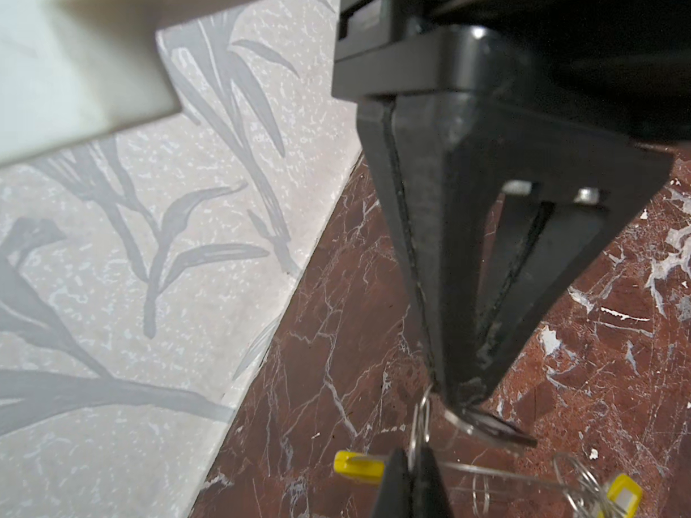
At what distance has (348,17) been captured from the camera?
107mm

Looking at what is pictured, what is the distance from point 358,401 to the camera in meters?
0.394

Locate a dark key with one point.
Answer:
(497,430)

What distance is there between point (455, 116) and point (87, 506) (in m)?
0.594

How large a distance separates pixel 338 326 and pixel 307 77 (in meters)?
0.365

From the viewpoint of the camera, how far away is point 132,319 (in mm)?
500

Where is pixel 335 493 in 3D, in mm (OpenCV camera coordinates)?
(-6, 204, 366)

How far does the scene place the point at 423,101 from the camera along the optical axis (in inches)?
2.64

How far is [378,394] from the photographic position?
1.246 ft

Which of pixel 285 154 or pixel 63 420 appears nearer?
pixel 63 420

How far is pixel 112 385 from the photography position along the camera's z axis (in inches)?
19.49

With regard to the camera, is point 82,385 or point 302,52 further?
point 302,52

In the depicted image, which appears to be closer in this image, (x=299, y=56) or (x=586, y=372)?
(x=586, y=372)

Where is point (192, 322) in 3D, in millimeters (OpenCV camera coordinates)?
(-190, 75, 537)

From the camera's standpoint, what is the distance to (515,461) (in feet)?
0.857

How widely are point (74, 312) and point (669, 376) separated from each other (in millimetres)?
554

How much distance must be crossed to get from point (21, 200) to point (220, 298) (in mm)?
215

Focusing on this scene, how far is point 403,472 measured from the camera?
0.082 meters
